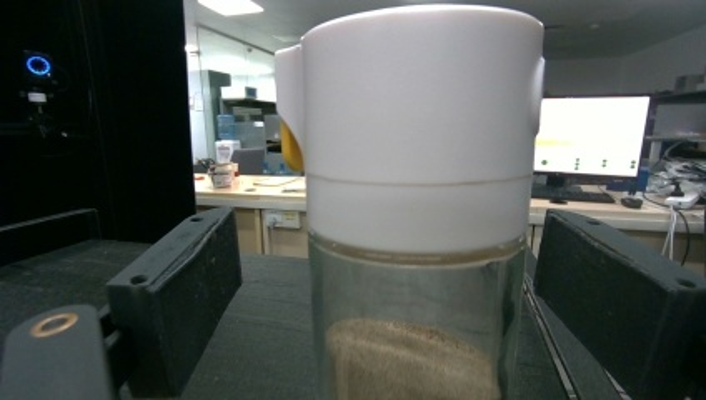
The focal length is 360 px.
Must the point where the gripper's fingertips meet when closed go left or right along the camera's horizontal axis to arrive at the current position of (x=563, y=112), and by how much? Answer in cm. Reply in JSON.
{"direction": "right", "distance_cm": 105.7}

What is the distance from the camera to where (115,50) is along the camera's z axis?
111.4 cm

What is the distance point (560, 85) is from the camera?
521.6 centimetres

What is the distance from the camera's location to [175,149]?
1.225m

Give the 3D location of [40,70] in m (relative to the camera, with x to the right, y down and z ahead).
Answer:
(-0.883, -0.366, 1.019)

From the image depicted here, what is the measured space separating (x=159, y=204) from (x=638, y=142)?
7.039 feet

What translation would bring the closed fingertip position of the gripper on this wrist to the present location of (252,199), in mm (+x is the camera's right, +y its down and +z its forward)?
(-452, -11, 1487)

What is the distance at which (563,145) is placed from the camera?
1.846m

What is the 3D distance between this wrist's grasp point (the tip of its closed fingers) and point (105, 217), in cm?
133.7

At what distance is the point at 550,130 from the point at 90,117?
1.969m

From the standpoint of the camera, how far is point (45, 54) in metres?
1.019

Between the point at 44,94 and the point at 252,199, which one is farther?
the point at 252,199

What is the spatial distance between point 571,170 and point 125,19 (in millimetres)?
2017

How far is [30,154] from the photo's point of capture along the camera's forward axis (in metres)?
1.079

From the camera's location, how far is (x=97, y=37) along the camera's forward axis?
3.521 feet

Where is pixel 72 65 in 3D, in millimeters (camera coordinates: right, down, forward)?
(-838, -402, 1074)

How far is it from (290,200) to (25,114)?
0.880m

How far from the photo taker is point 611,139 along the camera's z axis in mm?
1782

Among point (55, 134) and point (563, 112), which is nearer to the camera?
point (55, 134)

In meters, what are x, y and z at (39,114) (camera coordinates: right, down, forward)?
(-0.909, -0.249, 1.043)

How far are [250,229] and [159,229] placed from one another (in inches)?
17.24

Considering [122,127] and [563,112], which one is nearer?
[122,127]

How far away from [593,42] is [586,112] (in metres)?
3.896

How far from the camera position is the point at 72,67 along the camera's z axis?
1.075 metres
